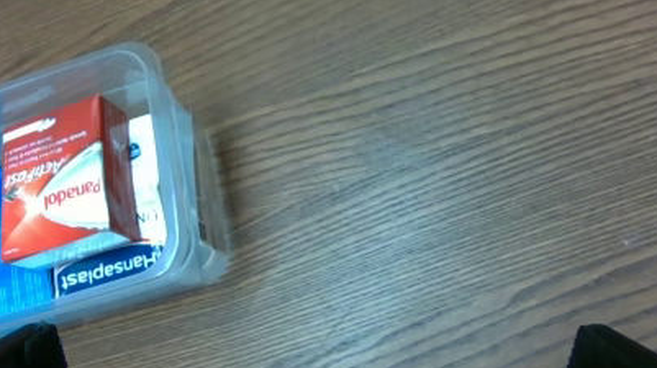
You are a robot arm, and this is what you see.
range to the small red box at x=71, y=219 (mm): 295
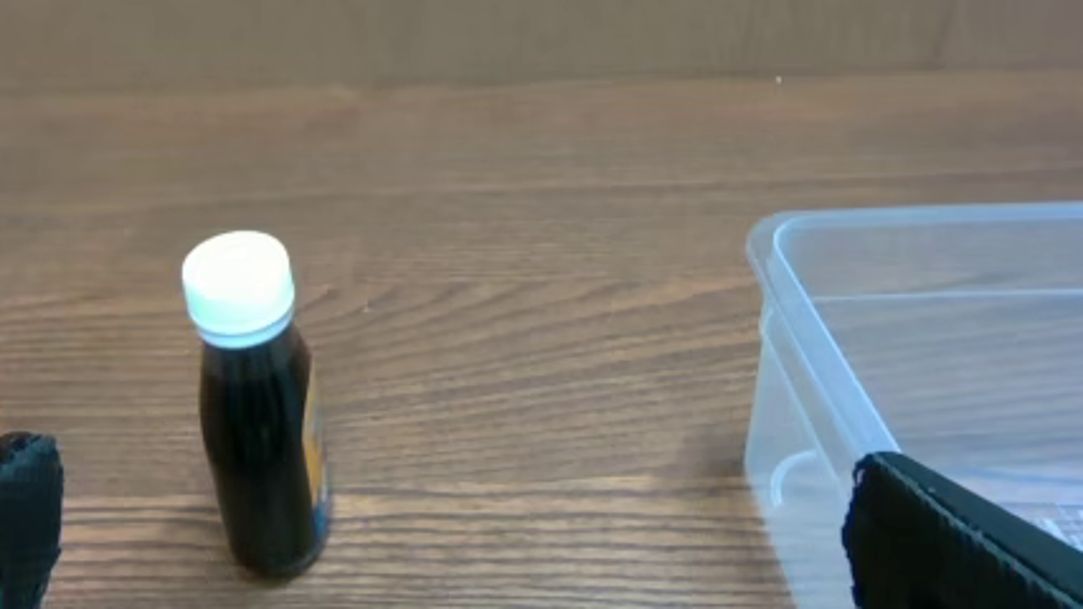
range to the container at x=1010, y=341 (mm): 289
